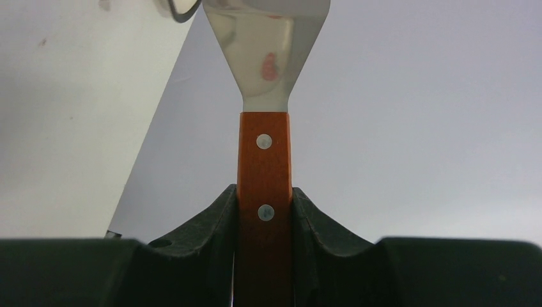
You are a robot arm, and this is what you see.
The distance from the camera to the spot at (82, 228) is 31 centimetres.
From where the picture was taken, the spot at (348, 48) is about 41 centimetres away.
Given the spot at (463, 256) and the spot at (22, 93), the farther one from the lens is the spot at (22, 93).
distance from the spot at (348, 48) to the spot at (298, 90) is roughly 10 centimetres
